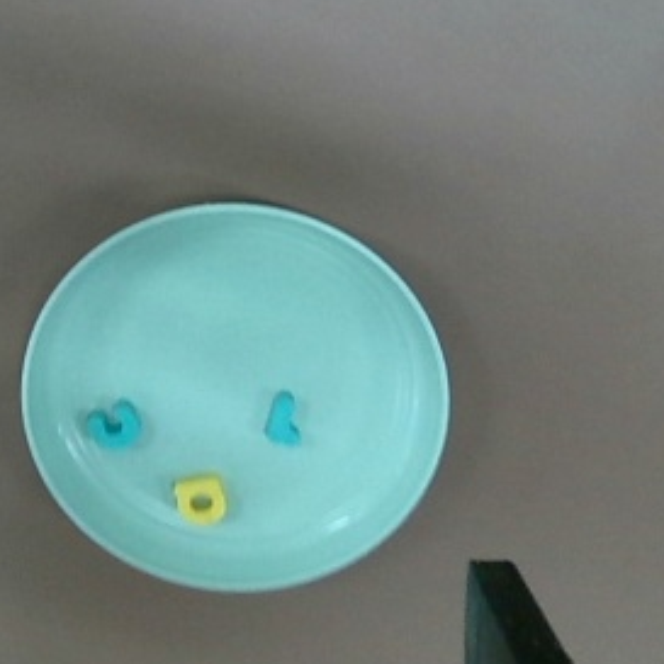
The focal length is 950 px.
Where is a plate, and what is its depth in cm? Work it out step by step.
Position in the image: (234, 378)
Opposite edges: (23, 397), (448, 397)
Size in the image = 448 - 23 = 425 px
Actual size: about 19.7 cm
Distance = focal length * actual size / size in the image = 950 * 19.7 / 425 = 44.0 cm
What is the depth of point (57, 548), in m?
0.491
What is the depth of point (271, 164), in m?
0.429
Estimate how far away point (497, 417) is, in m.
0.463
